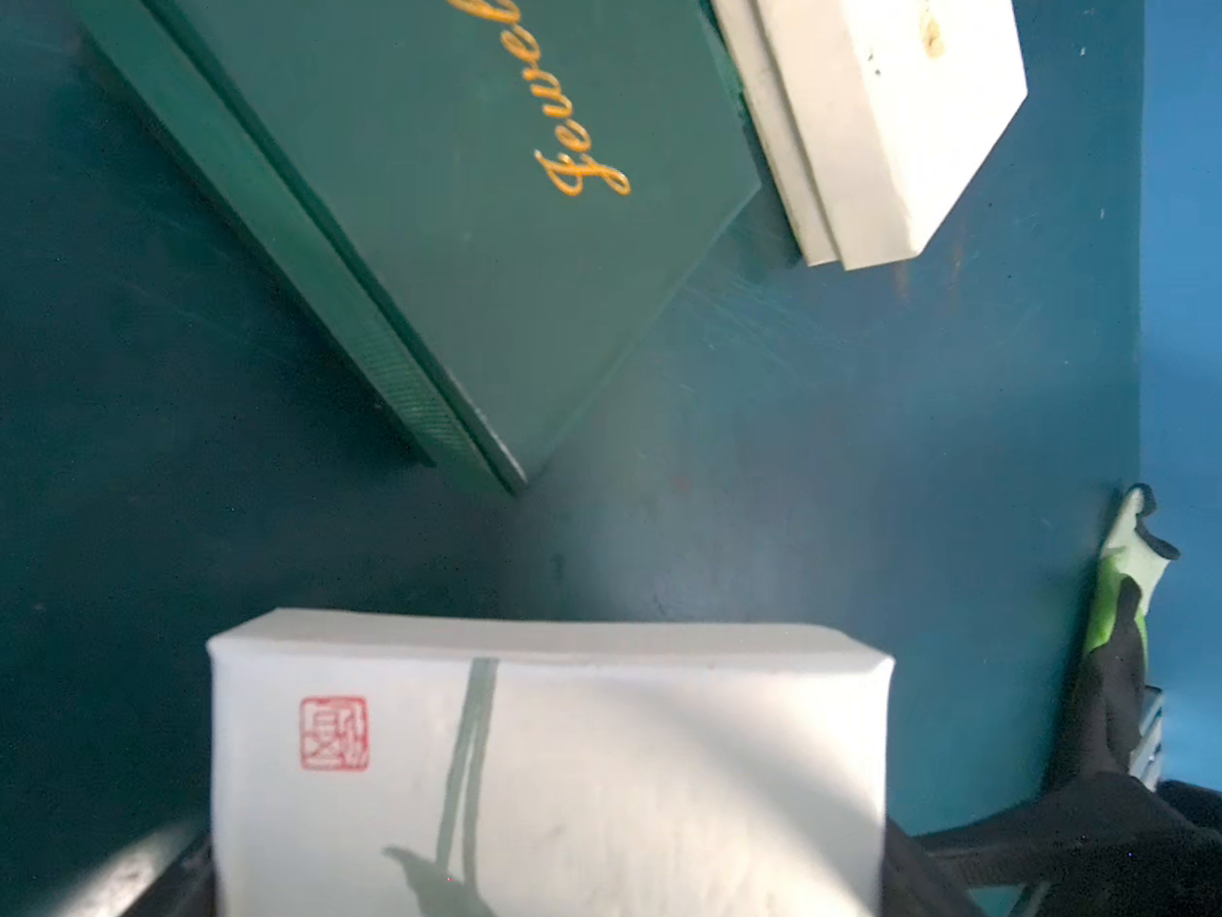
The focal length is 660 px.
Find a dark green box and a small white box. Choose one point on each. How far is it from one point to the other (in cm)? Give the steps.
Dark green box: pixel (392, 18), depth: about 8.3 cm
Small white box: pixel (581, 807), depth: about 7.9 cm
Offset across the image: about 9.5 cm
Depth offset = 8.3 - 7.9 = 0.4 cm
Straight-line distance = sqrt(offset across the image^2 + depth offset^2) = sqrt(9.5^2 + 0.4^2) = 9.5 cm
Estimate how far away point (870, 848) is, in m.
0.08
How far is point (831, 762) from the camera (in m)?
0.08
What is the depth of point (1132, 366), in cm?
42.3
